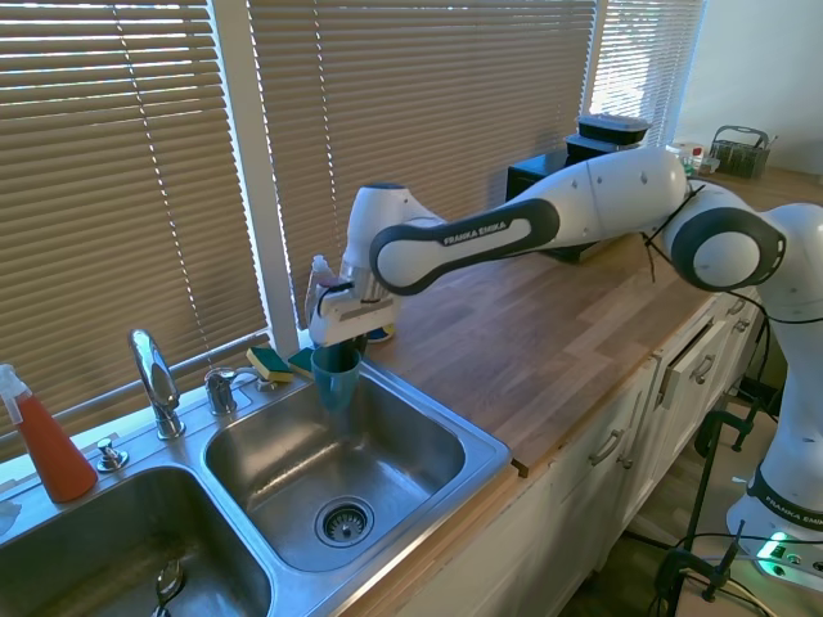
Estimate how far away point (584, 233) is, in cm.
69.6
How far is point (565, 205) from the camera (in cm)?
67.7
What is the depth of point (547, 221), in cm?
66.7
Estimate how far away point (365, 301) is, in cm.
84.9
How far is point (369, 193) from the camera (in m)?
0.78
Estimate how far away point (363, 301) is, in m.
0.85
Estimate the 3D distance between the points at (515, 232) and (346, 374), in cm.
41.2
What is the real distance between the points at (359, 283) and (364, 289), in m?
0.01
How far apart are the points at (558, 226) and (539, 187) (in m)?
0.06
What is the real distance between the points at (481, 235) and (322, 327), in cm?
29.1
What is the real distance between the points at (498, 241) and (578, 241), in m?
0.12
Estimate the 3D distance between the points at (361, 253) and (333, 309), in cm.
9.7
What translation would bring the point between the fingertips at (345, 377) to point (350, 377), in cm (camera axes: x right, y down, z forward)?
1.0, -0.1, -0.9
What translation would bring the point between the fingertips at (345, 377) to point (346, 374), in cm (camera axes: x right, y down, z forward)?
0.5, -0.7, -1.8
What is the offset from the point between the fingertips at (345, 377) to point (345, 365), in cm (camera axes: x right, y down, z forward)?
0.3, -2.4, -2.4
